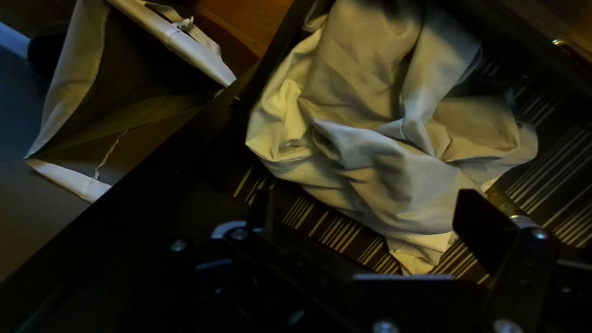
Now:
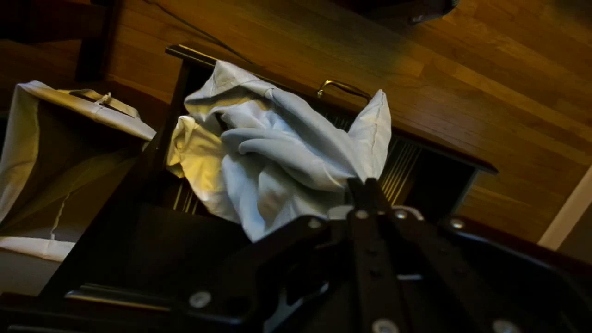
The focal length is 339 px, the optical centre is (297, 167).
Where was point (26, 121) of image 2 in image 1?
[90, 30]
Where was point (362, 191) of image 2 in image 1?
on the gripper
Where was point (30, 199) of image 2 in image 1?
[82, 126]
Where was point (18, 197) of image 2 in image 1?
[67, 120]
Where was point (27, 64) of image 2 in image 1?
out of view
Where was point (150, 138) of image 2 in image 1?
[227, 83]
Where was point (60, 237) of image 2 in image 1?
[104, 177]
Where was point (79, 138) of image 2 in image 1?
[150, 70]
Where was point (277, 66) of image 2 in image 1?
hidden
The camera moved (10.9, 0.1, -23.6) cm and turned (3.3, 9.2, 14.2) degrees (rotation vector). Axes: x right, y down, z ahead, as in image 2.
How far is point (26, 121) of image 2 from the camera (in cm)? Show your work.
Same point in image 1: (90, 30)
Lens distortion: small
Corrected for the turn = (90, 30) rotated by (-3.3, -9.2, -14.2) degrees = (-18, 104)
Parallax in x = -18 - 26 = -44 px
Pixels from centre = -18 - 297 = -315 px
Depth = (focal length * move right - pixels from centre * move ahead) / parallax = (339 * 10.9 - (-315) * (-23.6)) / (-44) = (3695.1 - 7434) / (-44) = -3738.9 / (-44) = 85.0 cm
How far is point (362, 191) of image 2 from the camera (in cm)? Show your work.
Same point in image 1: it moves with the camera, so can't triangulate
Depth by eye: about 15.2 cm
